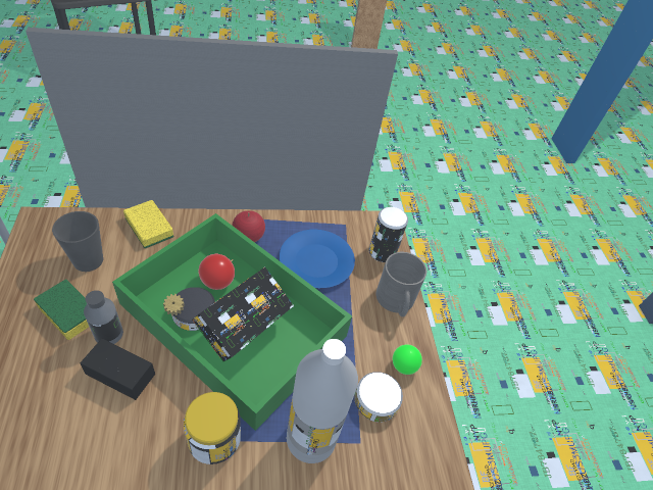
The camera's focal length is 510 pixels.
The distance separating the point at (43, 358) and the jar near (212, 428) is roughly thirty-eight centimetres.
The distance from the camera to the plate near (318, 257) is one hundred fifteen centimetres.
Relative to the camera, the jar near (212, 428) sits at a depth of seventy-eight centimetres.
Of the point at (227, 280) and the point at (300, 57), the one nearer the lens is the point at (227, 280).
